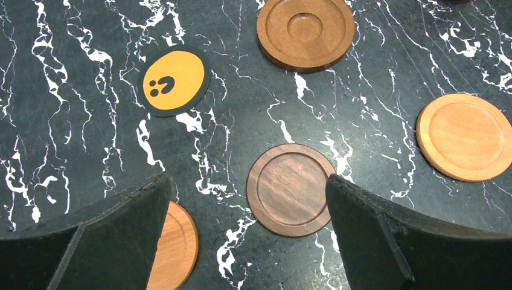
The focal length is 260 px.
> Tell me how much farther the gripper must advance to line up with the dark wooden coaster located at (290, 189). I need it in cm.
4.7 cm.
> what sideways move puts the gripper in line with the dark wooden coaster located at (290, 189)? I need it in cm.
3.9 cm right.
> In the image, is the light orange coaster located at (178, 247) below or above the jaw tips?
Below.
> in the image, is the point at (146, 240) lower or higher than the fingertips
Lower.
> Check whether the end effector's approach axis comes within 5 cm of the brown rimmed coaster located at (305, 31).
No.
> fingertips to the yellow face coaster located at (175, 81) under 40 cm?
Yes.
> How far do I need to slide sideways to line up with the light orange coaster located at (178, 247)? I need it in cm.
6.5 cm left.
